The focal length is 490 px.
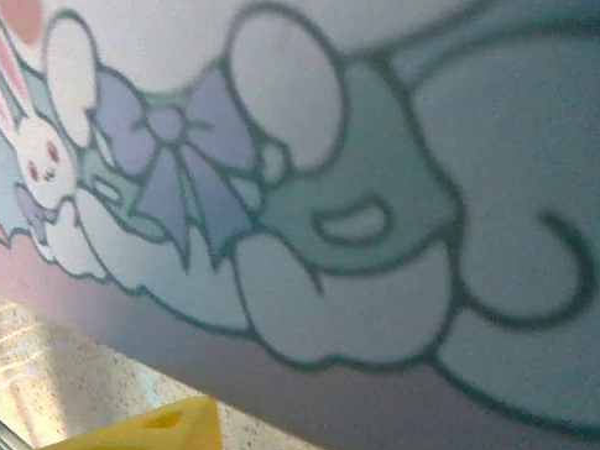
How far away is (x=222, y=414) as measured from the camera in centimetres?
19.4

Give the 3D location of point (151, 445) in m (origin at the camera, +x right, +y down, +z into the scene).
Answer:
(-0.022, 0.033, 0.072)

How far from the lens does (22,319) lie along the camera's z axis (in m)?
0.32

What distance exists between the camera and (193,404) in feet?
0.28

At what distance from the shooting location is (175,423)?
8.0 centimetres

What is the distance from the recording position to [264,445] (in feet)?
0.59

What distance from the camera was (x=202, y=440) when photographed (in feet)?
0.27

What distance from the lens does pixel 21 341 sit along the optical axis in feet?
1.10

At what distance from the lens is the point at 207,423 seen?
8.4cm

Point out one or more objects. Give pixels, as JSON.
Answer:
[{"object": "cartoon-printed tin", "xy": [423, 125]}]
